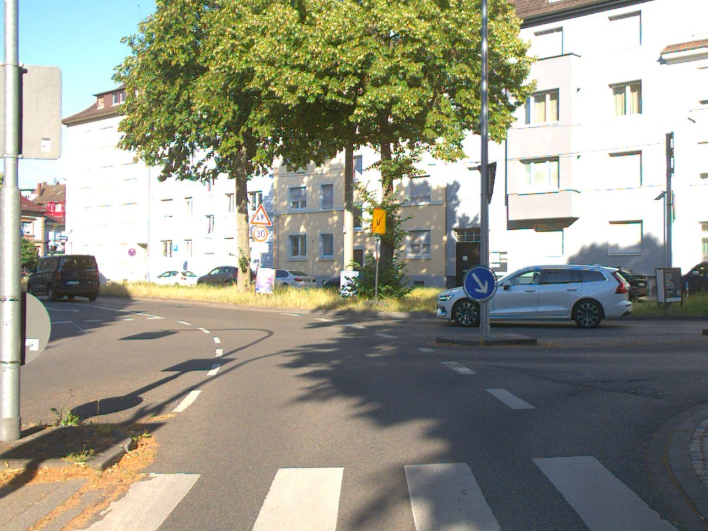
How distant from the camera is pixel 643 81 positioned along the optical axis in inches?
1587

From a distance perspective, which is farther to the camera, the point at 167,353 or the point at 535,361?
the point at 167,353

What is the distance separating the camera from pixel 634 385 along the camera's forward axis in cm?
1072

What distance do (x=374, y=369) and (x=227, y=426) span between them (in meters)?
4.40

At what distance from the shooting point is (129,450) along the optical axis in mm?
7348

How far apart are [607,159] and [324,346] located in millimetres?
28820

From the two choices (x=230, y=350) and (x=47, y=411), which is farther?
(x=230, y=350)

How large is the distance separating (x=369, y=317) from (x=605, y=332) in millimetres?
8218

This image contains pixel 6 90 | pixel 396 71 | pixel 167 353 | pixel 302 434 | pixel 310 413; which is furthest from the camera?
pixel 396 71

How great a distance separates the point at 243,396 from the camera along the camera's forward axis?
34.4 feet

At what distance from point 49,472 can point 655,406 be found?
580 cm

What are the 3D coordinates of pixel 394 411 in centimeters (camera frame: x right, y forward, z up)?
(42, 927, -145)

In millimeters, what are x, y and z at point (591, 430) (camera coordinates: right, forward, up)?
(2147, 7925, -1426)

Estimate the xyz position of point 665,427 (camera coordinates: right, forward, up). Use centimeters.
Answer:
(285, 798, -142)

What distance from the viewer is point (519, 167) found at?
145 ft

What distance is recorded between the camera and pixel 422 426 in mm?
8361

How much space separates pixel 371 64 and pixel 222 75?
513cm

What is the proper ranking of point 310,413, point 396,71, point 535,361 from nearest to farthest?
point 310,413 → point 535,361 → point 396,71

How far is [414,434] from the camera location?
7951 mm

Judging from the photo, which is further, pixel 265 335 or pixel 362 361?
pixel 265 335

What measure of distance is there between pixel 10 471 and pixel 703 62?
37945mm

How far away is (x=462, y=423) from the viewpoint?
27.6 feet

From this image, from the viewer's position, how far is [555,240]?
4401 cm
